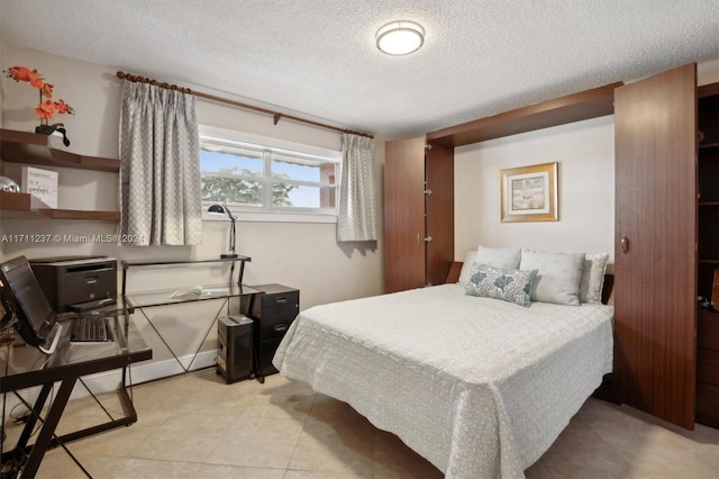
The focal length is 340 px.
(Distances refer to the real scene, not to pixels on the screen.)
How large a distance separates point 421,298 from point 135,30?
264 cm

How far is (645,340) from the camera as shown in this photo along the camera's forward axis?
7.32 feet

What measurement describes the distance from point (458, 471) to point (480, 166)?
10.3 ft

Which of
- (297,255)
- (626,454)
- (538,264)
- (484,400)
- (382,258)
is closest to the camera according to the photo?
(484,400)

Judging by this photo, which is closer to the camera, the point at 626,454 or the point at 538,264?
the point at 626,454

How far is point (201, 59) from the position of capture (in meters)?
2.36

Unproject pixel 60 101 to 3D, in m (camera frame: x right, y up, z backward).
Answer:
(-1.89, 0.87, -2.13)

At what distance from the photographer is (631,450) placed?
1845mm

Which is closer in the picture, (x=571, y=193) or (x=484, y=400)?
(x=484, y=400)

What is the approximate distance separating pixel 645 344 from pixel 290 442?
2.36m

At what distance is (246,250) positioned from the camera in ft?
10.3

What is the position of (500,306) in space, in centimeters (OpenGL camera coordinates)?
(103, -49, -246)

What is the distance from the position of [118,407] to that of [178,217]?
1378mm

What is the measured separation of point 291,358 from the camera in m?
2.28

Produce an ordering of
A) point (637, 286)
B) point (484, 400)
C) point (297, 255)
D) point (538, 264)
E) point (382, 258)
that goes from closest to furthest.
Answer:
point (484, 400), point (637, 286), point (538, 264), point (297, 255), point (382, 258)

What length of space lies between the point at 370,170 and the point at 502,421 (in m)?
3.05

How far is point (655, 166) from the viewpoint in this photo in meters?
2.17

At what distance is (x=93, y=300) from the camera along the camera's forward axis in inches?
82.9

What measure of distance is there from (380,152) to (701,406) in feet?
11.5

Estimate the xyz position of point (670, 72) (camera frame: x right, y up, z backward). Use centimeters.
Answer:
(195, 105, -211)

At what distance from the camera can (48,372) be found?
1.17 m

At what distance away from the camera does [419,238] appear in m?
3.66

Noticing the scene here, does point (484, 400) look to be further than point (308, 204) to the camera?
No
